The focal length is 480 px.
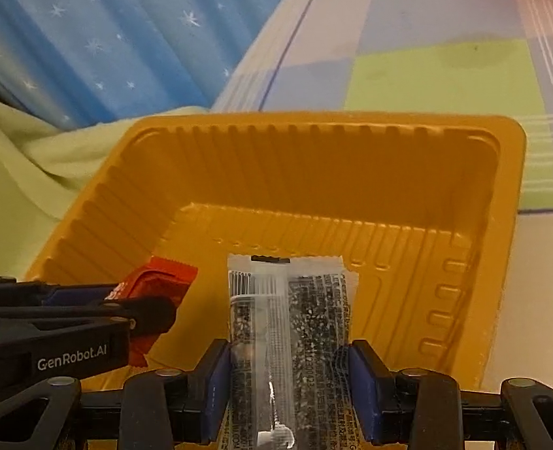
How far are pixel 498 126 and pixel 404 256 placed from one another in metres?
0.090

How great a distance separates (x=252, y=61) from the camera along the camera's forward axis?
1.529ft

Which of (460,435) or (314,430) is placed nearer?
(460,435)

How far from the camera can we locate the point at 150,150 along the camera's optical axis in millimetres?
347

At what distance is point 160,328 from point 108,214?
0.424ft

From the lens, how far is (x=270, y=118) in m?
0.287

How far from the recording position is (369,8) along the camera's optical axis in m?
0.454

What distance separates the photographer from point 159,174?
0.354 m

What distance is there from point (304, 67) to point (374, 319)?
259mm

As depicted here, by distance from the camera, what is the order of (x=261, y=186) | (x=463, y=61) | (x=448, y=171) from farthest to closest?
(x=463, y=61), (x=261, y=186), (x=448, y=171)

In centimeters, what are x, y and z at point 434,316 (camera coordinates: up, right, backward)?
(-4.6, 8.0, -23.6)

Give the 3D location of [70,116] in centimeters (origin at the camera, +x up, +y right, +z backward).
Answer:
(25.9, -49.0, -107.1)

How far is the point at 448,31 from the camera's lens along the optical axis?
38.1cm

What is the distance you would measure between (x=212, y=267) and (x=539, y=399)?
0.257 metres

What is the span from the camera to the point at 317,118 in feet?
0.879

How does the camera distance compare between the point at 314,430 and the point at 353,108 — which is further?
the point at 353,108

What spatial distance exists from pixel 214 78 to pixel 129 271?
630 millimetres

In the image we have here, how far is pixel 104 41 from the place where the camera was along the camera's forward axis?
0.909 metres

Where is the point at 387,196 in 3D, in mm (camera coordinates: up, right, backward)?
(16, 62, -270)

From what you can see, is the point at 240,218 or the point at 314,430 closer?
the point at 314,430

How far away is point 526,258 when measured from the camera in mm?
235

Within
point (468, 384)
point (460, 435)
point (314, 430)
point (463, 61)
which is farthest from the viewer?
point (463, 61)

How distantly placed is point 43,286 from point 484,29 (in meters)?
0.379
